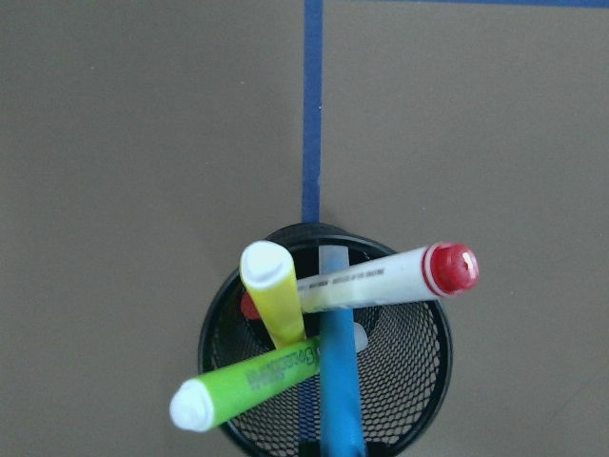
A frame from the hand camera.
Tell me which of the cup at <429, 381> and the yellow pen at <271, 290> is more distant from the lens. the cup
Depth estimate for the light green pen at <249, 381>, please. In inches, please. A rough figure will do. 6 inches
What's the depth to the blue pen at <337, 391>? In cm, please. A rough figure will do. 15 centimeters
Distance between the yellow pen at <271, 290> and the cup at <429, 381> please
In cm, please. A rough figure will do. 9 centimeters
